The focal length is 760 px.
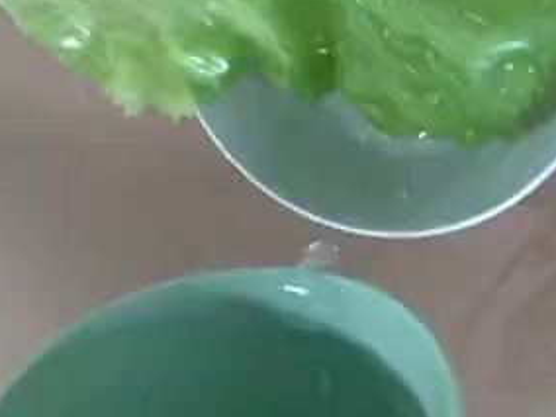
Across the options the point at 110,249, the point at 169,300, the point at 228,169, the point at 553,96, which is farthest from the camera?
the point at 110,249

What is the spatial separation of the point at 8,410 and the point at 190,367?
34 mm

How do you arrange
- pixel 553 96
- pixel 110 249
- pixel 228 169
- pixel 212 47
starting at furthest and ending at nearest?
pixel 110 249 → pixel 228 169 → pixel 212 47 → pixel 553 96

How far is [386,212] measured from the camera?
21.1 cm

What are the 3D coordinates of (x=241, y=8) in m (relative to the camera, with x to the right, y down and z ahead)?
(-0.009, -0.051, 0.199)

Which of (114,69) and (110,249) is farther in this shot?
(110,249)

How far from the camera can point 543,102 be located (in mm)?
176

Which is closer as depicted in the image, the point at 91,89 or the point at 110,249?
the point at 91,89

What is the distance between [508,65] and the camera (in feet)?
0.573

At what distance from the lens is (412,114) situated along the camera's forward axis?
7.52 inches

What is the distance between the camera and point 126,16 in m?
0.212

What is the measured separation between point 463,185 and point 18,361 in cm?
29.1

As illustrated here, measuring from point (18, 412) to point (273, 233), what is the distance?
0.174m

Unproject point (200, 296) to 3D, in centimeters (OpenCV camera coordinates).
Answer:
(-1.4, 1.6, 13.8)

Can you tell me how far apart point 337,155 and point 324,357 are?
0.314ft

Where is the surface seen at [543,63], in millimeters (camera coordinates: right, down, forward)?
(60, -33, 172)

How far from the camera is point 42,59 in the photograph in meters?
0.309

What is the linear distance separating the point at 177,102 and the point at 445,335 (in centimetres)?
12.9

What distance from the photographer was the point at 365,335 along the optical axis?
5.13 inches

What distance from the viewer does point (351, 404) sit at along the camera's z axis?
0.139m

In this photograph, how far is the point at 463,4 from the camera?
172 millimetres

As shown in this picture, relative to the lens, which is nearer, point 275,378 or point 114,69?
point 275,378

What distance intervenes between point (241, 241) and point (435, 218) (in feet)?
0.367
